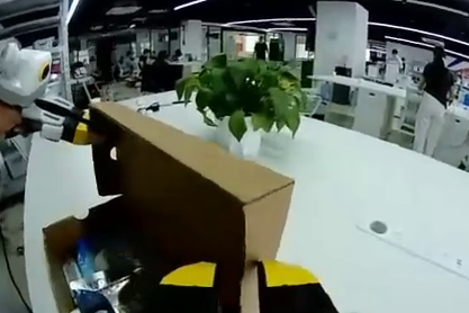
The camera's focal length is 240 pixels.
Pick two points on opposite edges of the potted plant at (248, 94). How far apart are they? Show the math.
Actual size ≈ 25.6 cm
Endpoints: (217, 126), (280, 63)
Size in the image = sqrt((280 - 217)^2 + (126 - 63)^2) = 89 px
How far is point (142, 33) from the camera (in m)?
5.634
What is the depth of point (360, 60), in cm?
475.7
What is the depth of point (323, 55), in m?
5.051
